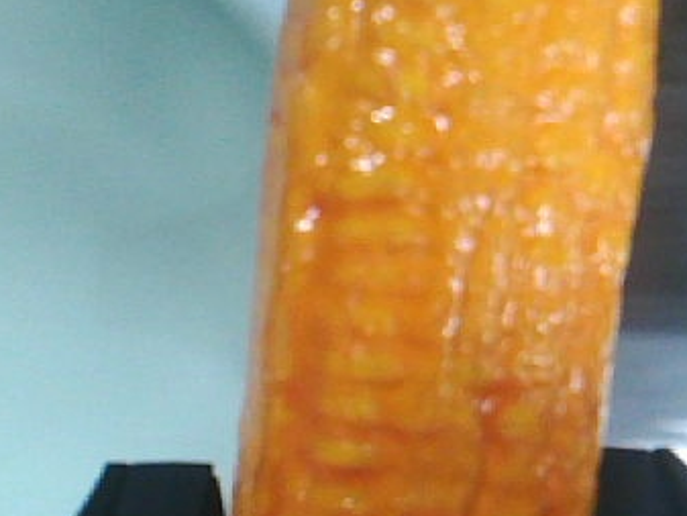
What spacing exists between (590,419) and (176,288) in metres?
0.129

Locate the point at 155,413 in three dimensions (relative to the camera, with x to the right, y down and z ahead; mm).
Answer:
(-39, 32, 209)

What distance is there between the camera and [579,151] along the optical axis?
0.085 m

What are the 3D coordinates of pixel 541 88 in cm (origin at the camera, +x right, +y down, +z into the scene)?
(1.6, -1.4, 8.3)

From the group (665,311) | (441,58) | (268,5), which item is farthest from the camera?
(268,5)

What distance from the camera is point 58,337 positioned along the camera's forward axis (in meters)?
0.212

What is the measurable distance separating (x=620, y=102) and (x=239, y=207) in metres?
0.121

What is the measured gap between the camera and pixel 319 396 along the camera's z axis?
85 millimetres

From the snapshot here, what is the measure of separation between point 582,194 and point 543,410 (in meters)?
0.019

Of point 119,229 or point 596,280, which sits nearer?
point 596,280

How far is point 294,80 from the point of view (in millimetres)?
87

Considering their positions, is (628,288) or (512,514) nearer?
(512,514)

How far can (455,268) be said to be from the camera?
0.273 ft

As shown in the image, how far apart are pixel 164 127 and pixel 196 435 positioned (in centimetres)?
6.3

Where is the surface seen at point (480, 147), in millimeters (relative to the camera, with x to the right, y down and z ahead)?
(11, -9, 83)

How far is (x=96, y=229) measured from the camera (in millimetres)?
207

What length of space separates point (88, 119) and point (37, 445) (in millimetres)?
70

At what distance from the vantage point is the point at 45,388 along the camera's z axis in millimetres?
213

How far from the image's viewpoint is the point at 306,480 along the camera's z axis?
8.6cm

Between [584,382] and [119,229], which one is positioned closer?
[584,382]

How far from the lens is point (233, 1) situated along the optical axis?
190 mm

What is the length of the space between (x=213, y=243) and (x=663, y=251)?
0.089 meters

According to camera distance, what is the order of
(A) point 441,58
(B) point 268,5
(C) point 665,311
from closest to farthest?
(A) point 441,58 → (C) point 665,311 → (B) point 268,5
